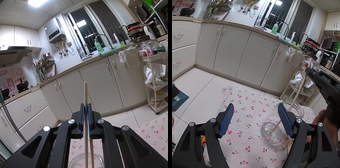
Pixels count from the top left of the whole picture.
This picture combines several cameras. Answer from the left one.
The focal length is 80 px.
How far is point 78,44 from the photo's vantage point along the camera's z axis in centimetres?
148.0

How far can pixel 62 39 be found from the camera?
141.7 cm

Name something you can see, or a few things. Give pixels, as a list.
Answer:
- pale wooden chopstick (86, 116)

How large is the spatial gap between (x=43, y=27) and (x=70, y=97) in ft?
6.174

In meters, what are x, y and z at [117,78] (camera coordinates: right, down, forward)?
(0.371, -0.063, 0.832)

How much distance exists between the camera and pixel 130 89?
816 mm

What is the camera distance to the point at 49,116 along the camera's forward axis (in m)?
1.192

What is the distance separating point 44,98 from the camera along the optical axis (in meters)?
1.231

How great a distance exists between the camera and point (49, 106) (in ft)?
4.189

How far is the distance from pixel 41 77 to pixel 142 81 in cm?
185.7

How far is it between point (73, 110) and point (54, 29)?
5.114 ft

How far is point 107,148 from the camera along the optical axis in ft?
0.144

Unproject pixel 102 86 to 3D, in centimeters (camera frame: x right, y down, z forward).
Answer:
(21.2, 2.7, 91.0)

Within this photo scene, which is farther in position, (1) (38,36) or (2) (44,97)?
(1) (38,36)

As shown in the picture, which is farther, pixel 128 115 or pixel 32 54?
pixel 32 54

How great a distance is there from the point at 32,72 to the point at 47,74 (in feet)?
1.562

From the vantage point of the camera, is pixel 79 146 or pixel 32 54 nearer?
pixel 79 146

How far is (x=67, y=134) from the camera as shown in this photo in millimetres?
61
